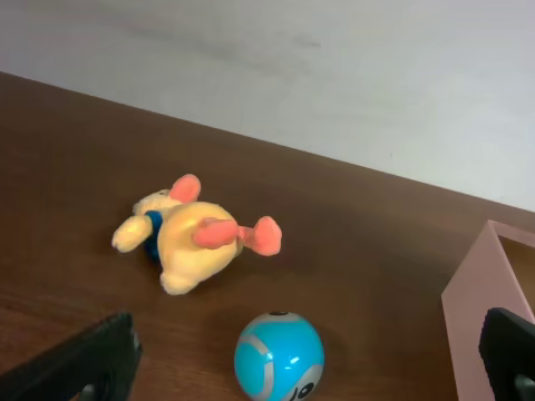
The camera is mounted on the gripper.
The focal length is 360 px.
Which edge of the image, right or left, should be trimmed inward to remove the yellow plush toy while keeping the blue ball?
left

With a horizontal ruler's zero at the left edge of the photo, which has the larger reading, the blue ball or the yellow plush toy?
the blue ball

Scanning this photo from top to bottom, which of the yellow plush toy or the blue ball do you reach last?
the blue ball

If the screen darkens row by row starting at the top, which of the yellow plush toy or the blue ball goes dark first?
the yellow plush toy

